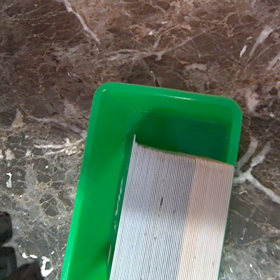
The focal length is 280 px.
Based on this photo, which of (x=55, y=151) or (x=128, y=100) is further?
(x=55, y=151)

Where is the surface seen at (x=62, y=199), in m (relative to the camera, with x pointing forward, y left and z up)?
(0.238, 0.060, -0.044)

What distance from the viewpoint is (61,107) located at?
24.3 cm

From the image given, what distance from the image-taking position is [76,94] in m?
0.238

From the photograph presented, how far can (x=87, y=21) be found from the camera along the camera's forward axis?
0.238 metres

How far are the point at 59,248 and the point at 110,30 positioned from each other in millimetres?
170

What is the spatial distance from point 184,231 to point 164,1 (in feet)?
0.529

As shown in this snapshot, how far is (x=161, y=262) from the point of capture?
15.2 cm

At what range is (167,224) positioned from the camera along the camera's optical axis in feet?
0.498

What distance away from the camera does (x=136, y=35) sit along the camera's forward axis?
220mm

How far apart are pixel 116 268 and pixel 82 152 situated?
0.097m

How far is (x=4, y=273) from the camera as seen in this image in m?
0.127

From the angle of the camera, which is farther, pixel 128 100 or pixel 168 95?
pixel 128 100

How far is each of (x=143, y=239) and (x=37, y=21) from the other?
20.5 centimetres

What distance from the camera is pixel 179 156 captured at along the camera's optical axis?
0.496 ft

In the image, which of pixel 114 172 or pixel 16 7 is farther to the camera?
pixel 16 7

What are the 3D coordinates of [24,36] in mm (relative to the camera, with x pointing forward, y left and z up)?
(264, 104, 89)
